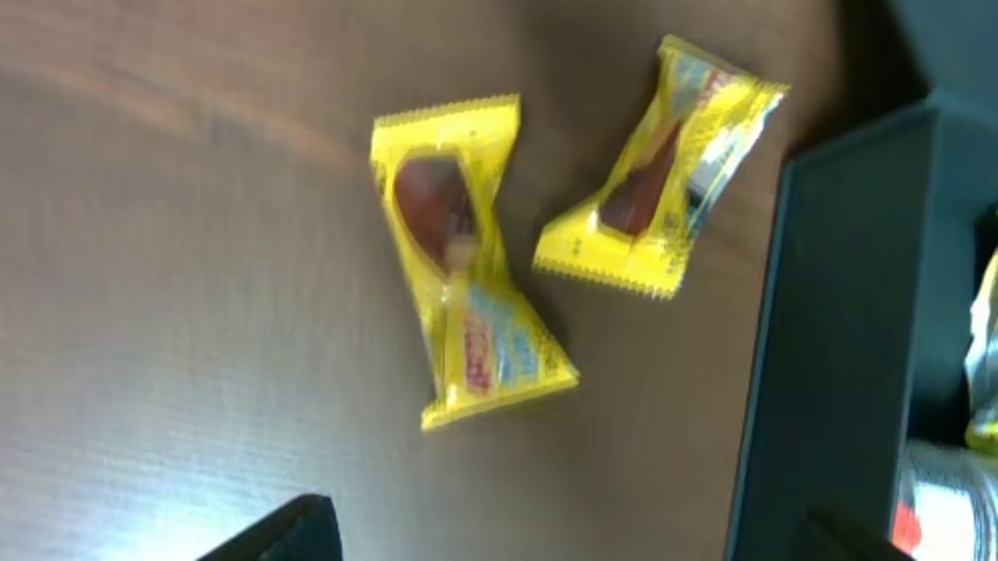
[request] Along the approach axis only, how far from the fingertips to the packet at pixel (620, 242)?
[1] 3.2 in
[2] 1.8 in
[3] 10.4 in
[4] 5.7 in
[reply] 4
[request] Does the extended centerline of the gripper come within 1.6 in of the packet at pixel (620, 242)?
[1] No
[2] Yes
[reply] 2
